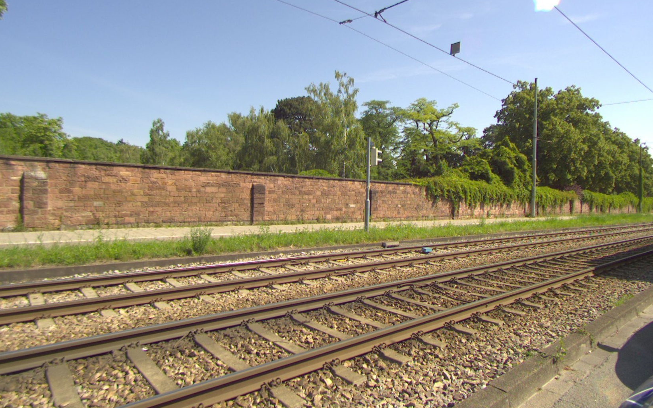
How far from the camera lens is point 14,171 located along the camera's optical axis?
429 inches

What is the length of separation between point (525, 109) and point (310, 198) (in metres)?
40.7

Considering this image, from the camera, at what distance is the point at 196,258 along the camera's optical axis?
27.1 ft

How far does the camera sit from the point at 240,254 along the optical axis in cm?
896

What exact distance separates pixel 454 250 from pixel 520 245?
8.31 feet

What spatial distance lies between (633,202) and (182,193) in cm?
7781

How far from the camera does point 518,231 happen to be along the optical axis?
18.2 m

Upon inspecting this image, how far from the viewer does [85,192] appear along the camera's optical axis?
1204 cm

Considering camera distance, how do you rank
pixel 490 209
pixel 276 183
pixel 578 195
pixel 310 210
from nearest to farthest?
pixel 276 183 < pixel 310 210 < pixel 490 209 < pixel 578 195

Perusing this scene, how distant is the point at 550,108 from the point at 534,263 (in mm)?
46217

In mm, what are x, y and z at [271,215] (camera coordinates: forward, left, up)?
(16460, 2321, -482)

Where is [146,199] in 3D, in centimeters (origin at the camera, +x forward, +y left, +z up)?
(1320, 605, 15)

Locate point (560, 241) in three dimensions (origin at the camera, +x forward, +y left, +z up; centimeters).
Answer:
(1544, -907, -140)

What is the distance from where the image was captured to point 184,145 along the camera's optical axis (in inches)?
2662

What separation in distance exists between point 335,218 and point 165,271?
12221 mm

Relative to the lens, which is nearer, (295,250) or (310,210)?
(295,250)

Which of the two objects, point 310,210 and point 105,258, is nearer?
point 105,258

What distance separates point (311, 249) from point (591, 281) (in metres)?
6.10

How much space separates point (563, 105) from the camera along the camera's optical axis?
47355mm

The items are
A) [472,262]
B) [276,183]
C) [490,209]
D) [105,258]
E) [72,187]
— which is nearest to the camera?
[105,258]

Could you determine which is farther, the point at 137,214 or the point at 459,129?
the point at 459,129

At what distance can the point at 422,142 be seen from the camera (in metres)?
48.7

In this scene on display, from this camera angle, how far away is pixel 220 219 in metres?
15.0
